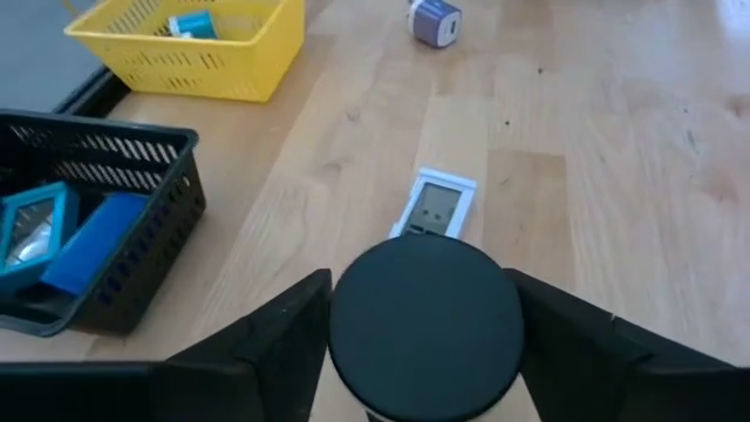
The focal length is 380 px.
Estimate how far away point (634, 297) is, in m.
0.186
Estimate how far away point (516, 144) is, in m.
0.252
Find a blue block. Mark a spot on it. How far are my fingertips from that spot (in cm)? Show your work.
Where the fingertips would meet: at (413, 281), depth ~ 11.0 cm
Blue block: at (76, 264), depth ~ 19.7 cm
Forward = object depth - fingertip depth = 19.7 - 11.0 = 8.7 cm
Right of the fingertips ~ -16.8 cm
Down from the fingertips ~ 0.7 cm
Distance = sqrt(forward**2 + right**2 + down**2) = sqrt(8.7**2 + (-16.8)**2 + 0.7**2) = 18.9 cm
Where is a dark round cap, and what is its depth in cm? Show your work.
Position in the image: (425, 344)
Edges: (331, 327), (523, 327)
Span in the image = 523 - 331 = 192 px
True span ~ 4.2 cm
Distance = focal length * true span / span in the image = 380 * 4.2 / 192 = 8.3 cm
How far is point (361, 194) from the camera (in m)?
0.237
